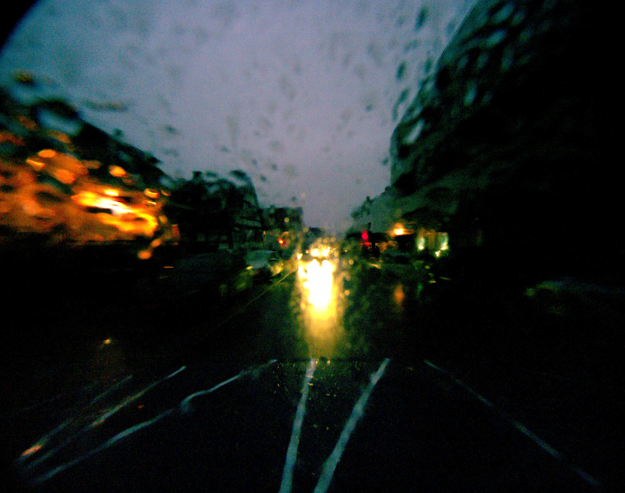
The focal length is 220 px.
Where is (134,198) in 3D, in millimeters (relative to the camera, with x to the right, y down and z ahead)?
(-7845, -2191, 9606)

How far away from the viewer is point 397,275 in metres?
13.1

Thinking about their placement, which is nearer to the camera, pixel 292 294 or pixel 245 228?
pixel 292 294

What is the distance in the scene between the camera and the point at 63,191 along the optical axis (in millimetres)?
7819

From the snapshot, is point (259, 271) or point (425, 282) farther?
point (425, 282)

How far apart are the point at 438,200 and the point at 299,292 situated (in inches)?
350

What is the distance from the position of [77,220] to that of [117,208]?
1.57 metres

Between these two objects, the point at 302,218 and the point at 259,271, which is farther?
the point at 302,218

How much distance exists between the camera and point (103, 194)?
8602 mm

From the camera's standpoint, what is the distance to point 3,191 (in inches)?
251

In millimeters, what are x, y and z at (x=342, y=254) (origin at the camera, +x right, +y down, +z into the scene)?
(6763, 1275, 51548)

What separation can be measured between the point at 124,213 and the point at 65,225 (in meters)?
1.94

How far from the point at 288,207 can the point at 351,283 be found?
4823 centimetres

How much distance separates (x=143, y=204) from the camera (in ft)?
35.9

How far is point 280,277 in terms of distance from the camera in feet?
41.1

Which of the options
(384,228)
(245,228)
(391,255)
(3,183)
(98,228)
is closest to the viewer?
(3,183)

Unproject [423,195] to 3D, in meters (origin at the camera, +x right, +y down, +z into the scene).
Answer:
(6.63, -3.25, 13.26)

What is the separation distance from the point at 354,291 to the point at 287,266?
11.8m

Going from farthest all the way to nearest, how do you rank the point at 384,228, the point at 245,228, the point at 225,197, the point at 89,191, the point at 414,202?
the point at 384,228
the point at 245,228
the point at 225,197
the point at 414,202
the point at 89,191

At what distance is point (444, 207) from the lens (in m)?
11.2

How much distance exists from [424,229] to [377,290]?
1060 cm

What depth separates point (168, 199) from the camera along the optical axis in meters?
11.3

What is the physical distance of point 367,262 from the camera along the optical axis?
2352 cm
